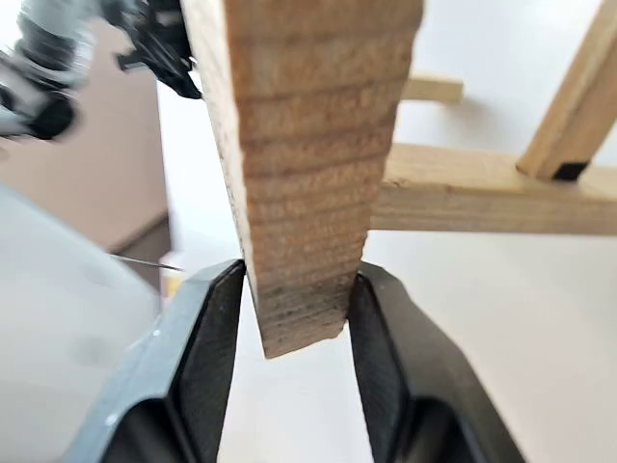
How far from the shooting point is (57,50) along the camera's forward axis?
273mm

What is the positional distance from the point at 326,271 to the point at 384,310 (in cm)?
1.7

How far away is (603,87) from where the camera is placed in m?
0.077

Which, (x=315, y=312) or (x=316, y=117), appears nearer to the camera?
(x=316, y=117)

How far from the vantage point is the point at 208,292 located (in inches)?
2.91

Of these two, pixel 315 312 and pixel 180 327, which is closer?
pixel 180 327

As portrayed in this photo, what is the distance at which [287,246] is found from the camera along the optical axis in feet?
0.217

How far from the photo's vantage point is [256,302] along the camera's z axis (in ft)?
0.259

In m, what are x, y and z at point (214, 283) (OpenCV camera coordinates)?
(-0.024, 0.009, 0.078)

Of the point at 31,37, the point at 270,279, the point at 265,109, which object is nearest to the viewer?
the point at 265,109

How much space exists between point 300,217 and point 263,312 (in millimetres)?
33

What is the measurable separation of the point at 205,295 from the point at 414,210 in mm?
65

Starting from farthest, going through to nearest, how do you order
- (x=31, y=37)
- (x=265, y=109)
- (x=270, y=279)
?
(x=31, y=37) > (x=270, y=279) > (x=265, y=109)

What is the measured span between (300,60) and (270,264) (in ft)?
0.135

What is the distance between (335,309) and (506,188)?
2.50 inches

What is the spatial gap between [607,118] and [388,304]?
8.6cm

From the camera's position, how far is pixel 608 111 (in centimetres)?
8.1

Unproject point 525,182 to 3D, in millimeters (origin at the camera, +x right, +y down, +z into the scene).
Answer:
(70, -21, 92)

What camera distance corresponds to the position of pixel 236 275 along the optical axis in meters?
0.090

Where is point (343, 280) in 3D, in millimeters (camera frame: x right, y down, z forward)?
(11, 8, 80)

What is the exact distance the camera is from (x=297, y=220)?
0.205ft

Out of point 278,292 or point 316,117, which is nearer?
point 316,117

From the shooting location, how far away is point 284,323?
0.089 metres
